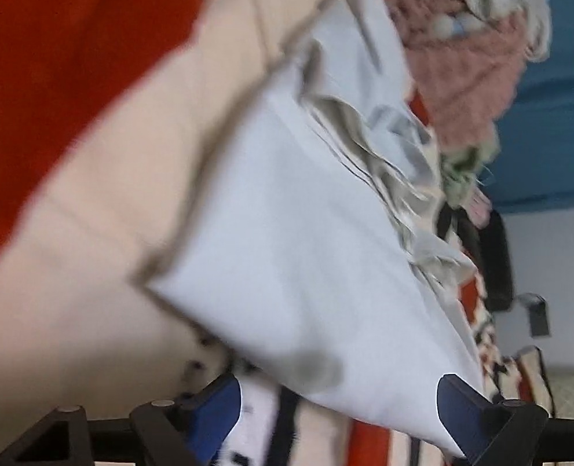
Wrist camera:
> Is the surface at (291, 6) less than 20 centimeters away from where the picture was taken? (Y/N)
N.
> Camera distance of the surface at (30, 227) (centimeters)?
About 10.8 centimeters.
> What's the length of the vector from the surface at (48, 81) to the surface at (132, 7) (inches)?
About 2.0 inches.
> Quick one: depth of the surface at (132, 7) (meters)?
About 0.140 meters.
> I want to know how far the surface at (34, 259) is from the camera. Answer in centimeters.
About 10.7 centimeters.
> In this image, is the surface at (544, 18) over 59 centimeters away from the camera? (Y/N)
Y.
